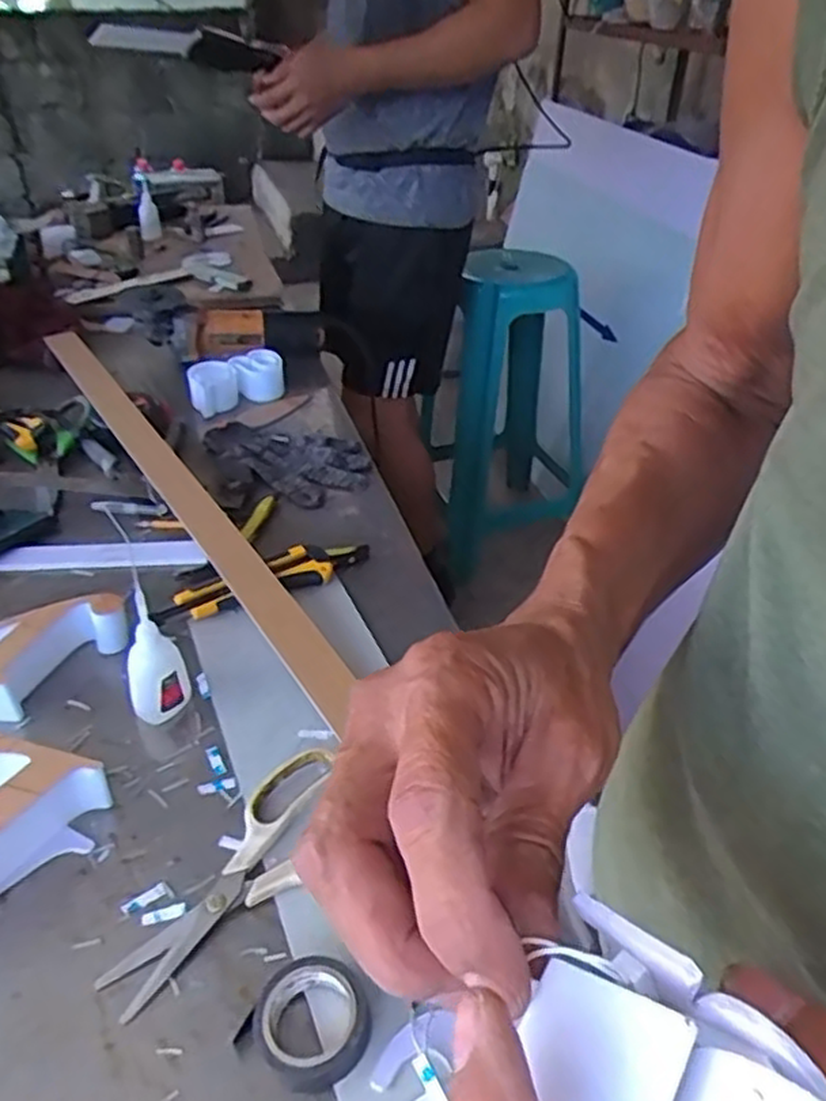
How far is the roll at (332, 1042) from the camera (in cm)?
41.5
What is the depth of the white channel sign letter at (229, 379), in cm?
103.3
